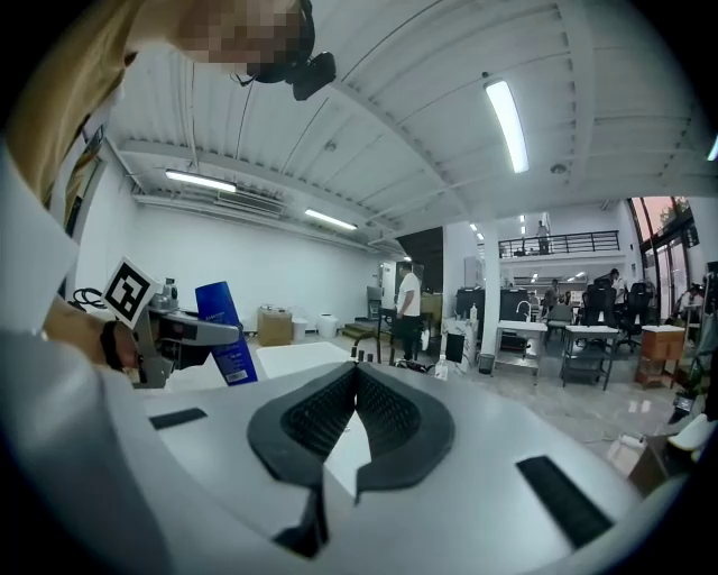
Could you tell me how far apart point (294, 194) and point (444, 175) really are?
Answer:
Approximately 2.61 metres.
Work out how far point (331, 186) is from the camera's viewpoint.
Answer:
Approximately 2.67 metres.
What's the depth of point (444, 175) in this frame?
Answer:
Approximately 2.03 metres.
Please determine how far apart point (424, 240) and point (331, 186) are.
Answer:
Approximately 2.63 metres.
